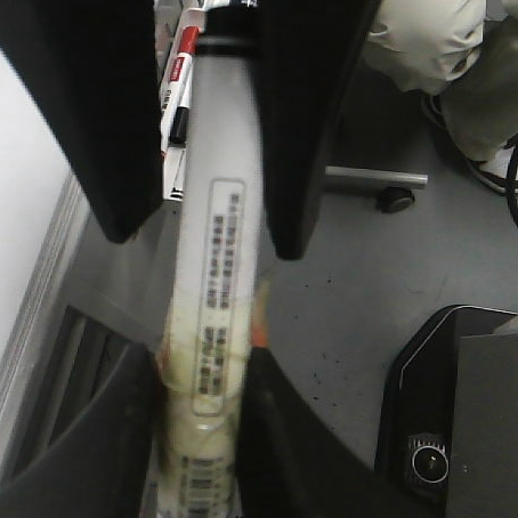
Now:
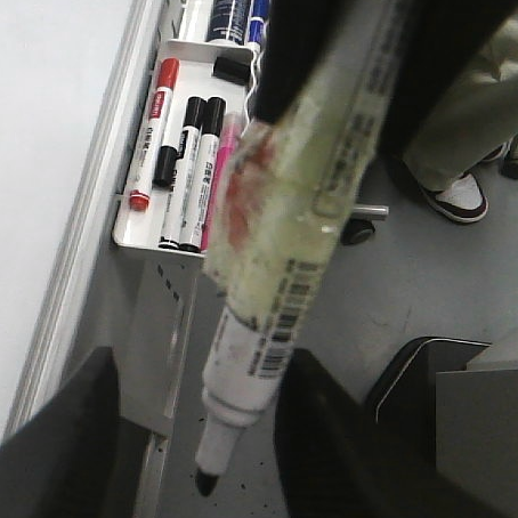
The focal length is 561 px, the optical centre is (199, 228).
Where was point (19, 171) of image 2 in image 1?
[33, 119]
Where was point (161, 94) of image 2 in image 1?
[181, 59]
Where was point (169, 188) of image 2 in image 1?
[183, 145]
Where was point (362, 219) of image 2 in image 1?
[401, 187]
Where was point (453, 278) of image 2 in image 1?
[492, 249]
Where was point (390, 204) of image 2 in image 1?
[431, 173]
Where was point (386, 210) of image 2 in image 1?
[425, 179]
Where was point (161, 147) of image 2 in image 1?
[178, 108]
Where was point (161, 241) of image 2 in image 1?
[172, 191]
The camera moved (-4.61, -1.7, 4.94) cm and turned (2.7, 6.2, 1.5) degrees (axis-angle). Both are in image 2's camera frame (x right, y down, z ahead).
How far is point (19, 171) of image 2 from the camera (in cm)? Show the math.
Match in image 1: (33, 119)
Lens distortion: small
Corrected for the turn = (33, 119) rotated by (-2.7, -6.2, -1.5) degrees = (-36, 148)
Shift in x = -36 - 19 = -55 px
Pixels from centre = -36 - 199 = -235 px
Depth = (focal length * move right - pixels from centre * move ahead) / shift = (561 * (-4.61) - (-235) * 4.94) / (-55) = (-2586.21 - (-1160.9)) / (-55) = -1425.31 / (-55) = 25.9 cm
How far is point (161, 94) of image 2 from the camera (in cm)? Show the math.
Match in image 1: (181, 59)
Lens distortion: small
Corrected for the turn = (181, 59) rotated by (-2.7, -6.2, -1.5) degrees = (116, 87)
Shift in x = 116 - 161 = -45 px
Pixels from centre = 116 - 199 = -83 px
Depth = (focal length * move right - pixels from centre * move ahead) / shift = (561 * (-4.61) - (-83) * 4.94) / (-45) = (-2586.21 - (-410.02)) / (-45) = -2176.19 / (-45) = 48.4 cm
